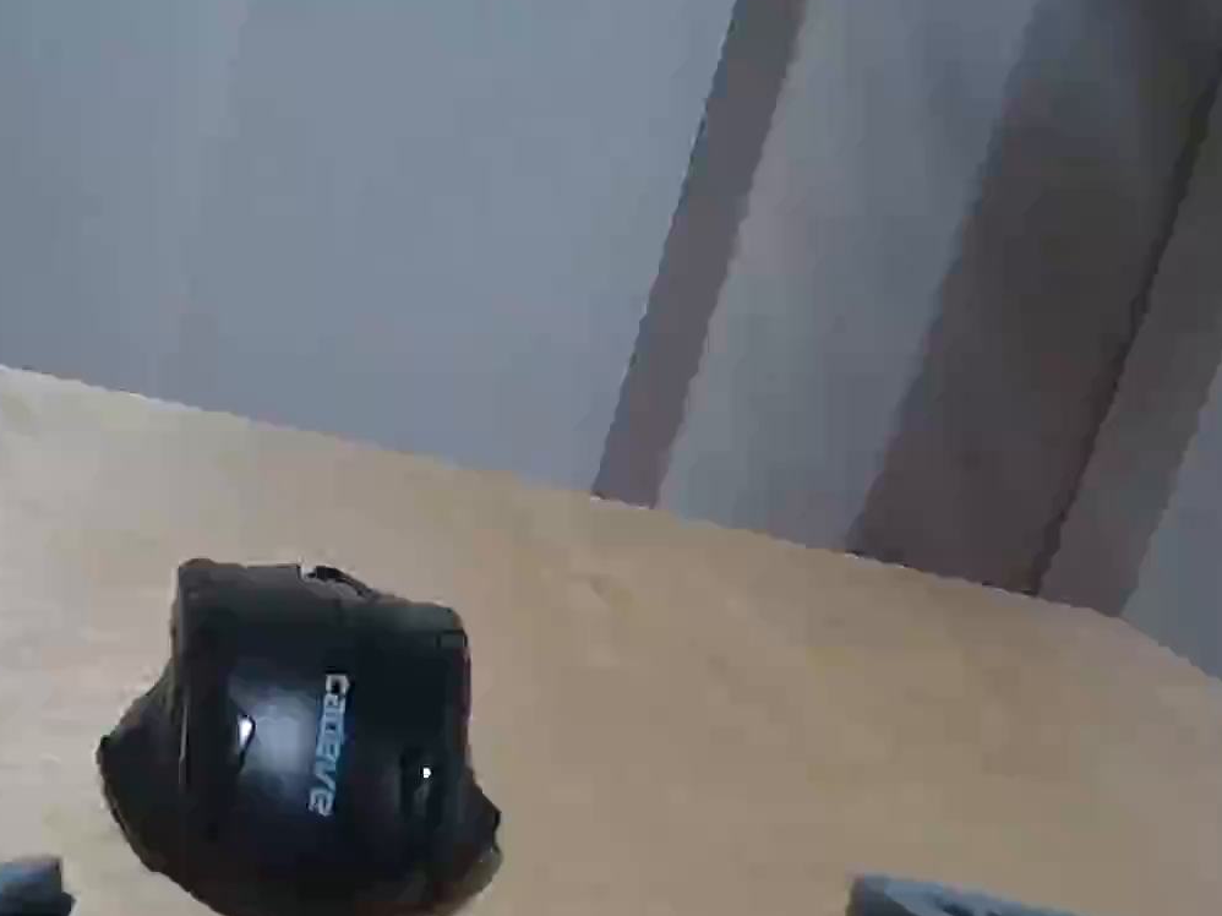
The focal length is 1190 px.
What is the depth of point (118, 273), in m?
1.43
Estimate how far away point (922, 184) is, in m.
1.57
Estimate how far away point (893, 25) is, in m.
1.50
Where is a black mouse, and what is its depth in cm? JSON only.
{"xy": [307, 748], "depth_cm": 19.8}
